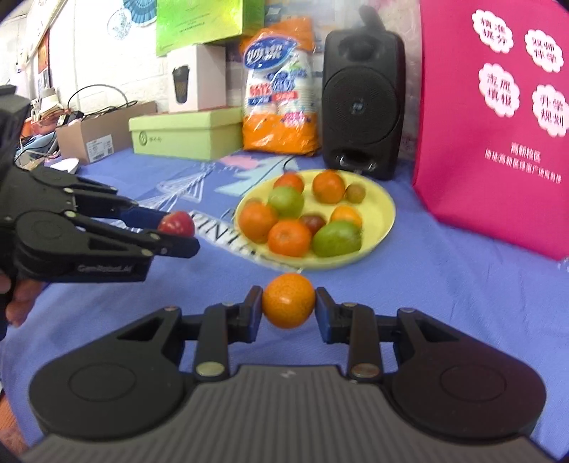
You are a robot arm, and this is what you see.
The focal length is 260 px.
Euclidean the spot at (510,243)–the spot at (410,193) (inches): 6.3
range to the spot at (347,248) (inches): 9.2
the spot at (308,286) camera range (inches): 5.1
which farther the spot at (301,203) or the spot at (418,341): spot at (301,203)
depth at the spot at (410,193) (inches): 13.3
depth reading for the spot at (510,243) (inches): 9.7
